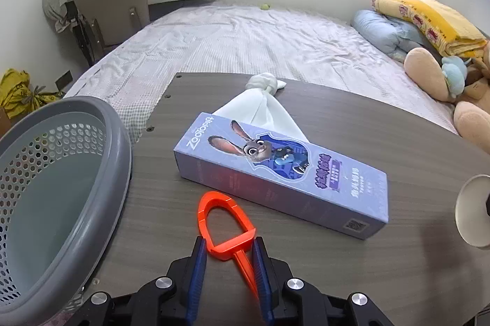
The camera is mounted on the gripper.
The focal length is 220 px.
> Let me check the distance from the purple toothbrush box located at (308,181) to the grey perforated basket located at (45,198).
Close to 377mm.
